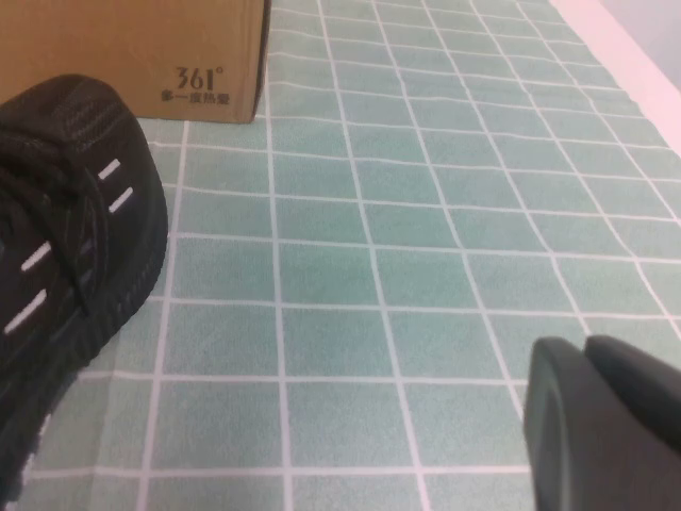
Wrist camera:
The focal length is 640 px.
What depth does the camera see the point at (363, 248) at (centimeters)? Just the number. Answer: 32.6
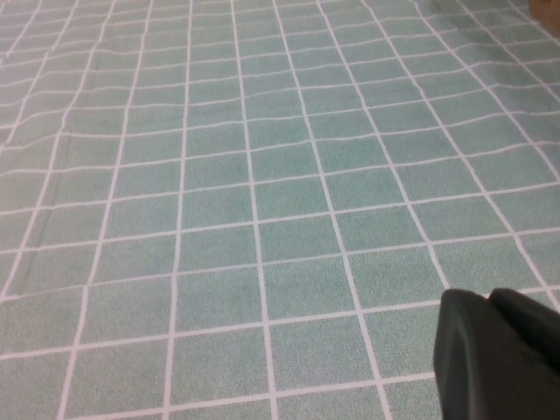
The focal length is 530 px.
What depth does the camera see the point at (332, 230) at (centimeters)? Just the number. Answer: 29.7
